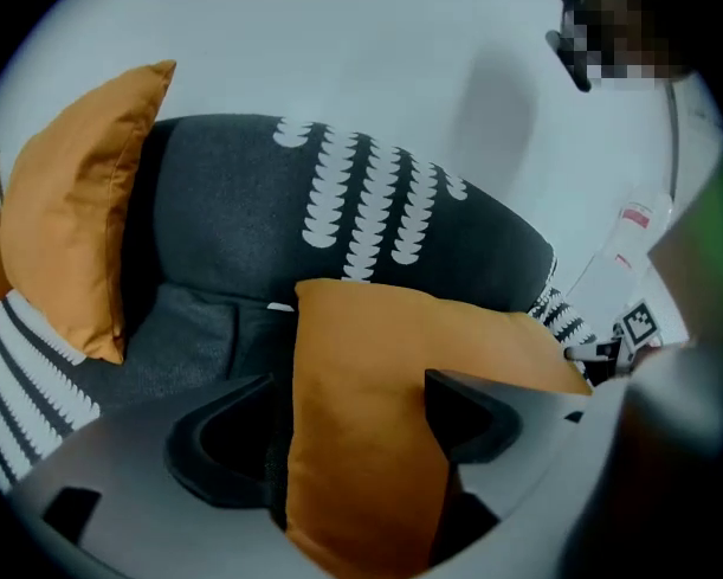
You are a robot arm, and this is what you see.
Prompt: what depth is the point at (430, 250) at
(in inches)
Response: approximately 10.9in

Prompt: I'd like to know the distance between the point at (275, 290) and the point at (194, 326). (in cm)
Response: approximately 13.0cm

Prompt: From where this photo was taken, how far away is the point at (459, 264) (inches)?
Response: approximately 11.7in

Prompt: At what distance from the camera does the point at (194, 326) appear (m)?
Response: approximately 0.188m

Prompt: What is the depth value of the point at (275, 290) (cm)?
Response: approximately 24.8cm

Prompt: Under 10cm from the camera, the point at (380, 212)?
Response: no

